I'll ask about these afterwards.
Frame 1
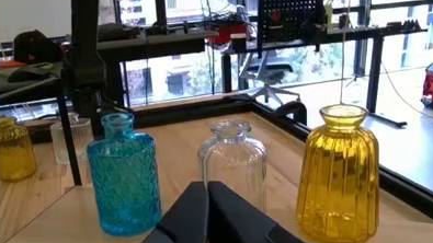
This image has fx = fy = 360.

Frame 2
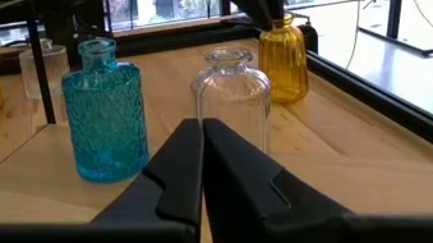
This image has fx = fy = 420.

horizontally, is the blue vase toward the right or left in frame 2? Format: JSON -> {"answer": "left"}
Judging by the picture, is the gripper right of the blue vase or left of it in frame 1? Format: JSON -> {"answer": "right"}
